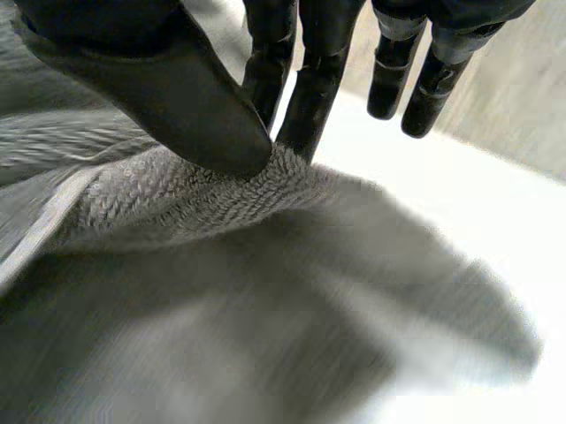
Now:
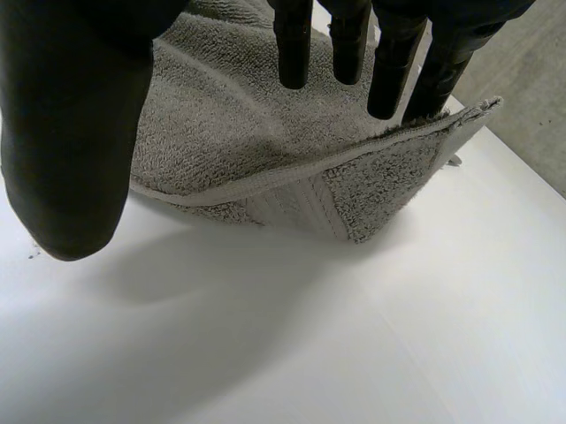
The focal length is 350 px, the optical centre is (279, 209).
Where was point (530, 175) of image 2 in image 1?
[530, 177]
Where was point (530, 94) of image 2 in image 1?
[496, 104]
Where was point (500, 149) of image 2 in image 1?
[491, 162]
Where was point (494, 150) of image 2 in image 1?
[487, 165]
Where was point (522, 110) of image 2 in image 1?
[495, 120]
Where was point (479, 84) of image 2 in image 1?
[445, 108]
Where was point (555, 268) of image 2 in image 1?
out of view
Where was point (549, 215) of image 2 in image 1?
out of view
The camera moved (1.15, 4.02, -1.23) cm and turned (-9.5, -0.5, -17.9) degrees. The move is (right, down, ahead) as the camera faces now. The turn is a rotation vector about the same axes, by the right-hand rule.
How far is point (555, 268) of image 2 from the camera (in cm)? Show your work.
Same point in image 1: out of view, so can't triangulate
Depth ≈ 34.6 cm
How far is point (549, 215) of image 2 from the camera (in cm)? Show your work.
Same point in image 1: out of view, so can't triangulate
Depth ≈ 45.6 cm
